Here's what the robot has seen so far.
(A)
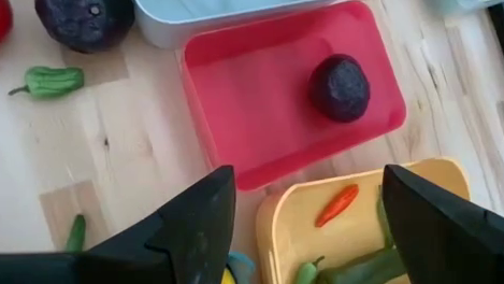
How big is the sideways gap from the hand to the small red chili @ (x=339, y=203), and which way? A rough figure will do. Relative to the jaws, the side-to-side position of the small red chili @ (x=339, y=203) is 2 inches right.
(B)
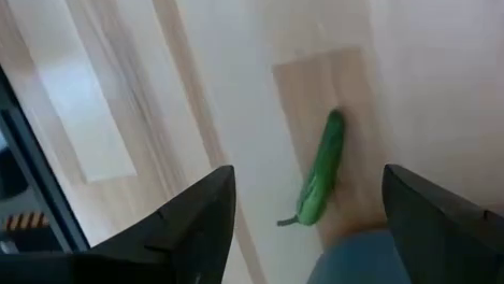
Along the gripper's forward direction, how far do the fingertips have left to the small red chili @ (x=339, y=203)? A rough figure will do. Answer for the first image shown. The forward offset of the small red chili @ (x=339, y=203) from the gripper's fingertips along the tool axis is 8 inches.
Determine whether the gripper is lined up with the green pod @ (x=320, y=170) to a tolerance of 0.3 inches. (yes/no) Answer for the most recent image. no
